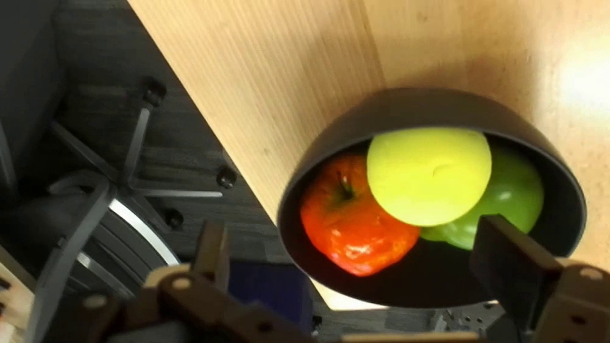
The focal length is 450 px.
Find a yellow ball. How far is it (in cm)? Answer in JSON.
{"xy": [427, 162], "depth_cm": 21.7}
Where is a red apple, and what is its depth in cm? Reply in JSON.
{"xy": [362, 238], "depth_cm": 26.4}
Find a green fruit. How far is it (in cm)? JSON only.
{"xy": [511, 198], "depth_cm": 24.5}
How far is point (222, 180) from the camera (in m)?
1.594
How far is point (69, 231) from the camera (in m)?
1.120
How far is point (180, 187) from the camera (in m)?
1.669
